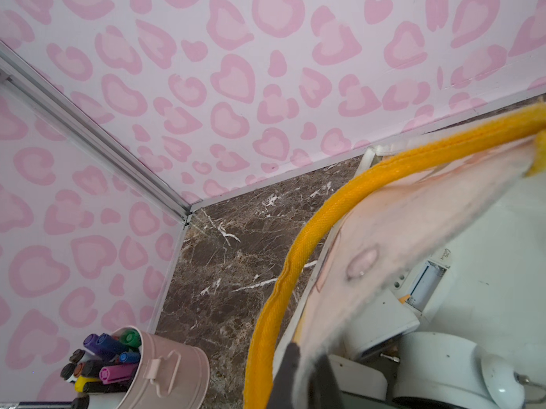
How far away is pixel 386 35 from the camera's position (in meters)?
0.36

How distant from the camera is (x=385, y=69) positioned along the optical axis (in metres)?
0.39

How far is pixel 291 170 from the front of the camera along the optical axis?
1.787ft

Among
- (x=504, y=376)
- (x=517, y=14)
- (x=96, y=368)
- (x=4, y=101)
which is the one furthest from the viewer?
(x=4, y=101)

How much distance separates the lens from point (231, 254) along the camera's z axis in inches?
19.45

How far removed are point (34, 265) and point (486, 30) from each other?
0.74 metres

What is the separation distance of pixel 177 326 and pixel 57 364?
0.558 feet

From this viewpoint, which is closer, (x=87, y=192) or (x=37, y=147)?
(x=37, y=147)

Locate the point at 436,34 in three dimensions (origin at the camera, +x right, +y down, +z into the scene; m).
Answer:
(0.233, -0.226, 0.348)

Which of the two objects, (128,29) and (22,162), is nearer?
(128,29)

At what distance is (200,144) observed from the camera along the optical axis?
1.792 feet

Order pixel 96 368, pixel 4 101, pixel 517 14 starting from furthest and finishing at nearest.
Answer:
pixel 4 101 > pixel 517 14 > pixel 96 368

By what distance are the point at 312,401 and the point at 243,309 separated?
0.37 meters

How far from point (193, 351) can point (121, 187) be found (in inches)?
14.25

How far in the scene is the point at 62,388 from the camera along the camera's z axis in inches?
17.14

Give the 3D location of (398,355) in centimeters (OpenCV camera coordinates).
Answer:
(11.4, 12.9, 22.4)

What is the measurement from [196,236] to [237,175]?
15.0cm

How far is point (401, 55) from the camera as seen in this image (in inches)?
14.70

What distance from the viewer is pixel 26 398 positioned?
0.40 metres

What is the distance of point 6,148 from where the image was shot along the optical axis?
0.45 meters

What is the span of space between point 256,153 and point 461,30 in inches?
15.11

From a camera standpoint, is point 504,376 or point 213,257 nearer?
point 504,376

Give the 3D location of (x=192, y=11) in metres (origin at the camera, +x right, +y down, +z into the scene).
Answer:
(-0.107, -0.247, 0.378)
